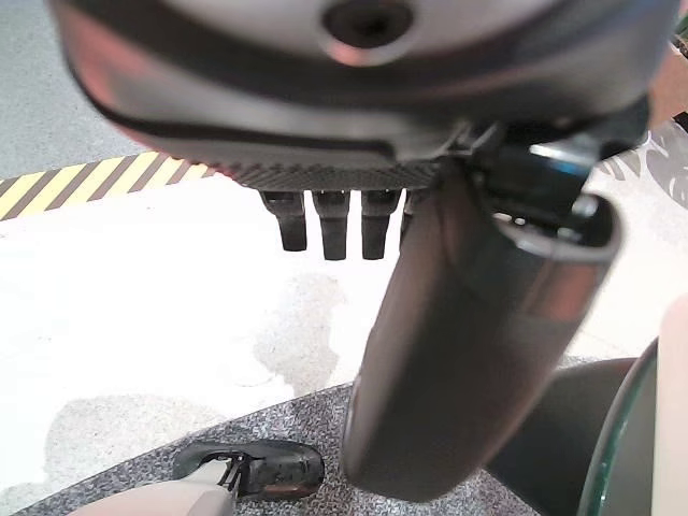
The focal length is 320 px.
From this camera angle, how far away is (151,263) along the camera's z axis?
565 millimetres

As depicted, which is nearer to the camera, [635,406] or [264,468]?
[635,406]

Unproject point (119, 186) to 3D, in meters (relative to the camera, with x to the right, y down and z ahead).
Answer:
(-0.439, -0.166, 0.604)

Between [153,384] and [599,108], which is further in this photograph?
[153,384]

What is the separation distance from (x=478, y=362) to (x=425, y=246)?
0.085ft

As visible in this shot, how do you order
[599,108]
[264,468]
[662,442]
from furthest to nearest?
[264,468], [662,442], [599,108]

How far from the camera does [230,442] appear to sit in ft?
1.62

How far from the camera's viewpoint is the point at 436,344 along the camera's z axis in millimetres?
67

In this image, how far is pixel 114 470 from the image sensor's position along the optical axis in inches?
18.21

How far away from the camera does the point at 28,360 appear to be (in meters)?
0.48

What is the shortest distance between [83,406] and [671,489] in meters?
0.65

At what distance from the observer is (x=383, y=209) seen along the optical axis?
0.15 meters

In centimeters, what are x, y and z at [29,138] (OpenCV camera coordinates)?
(-60.3, -25.5, 59.1)

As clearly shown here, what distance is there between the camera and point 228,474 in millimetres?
422

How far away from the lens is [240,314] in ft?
1.84

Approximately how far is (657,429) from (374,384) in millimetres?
208

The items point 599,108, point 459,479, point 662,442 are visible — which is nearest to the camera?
point 599,108

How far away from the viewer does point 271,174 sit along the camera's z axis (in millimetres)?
74

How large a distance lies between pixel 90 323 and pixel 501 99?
65.1cm

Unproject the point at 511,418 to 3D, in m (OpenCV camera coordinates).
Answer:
(0.035, 0.032, 0.074)

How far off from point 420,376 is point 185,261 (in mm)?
596

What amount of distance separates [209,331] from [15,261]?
1.084ft

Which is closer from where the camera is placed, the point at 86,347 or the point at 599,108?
the point at 599,108
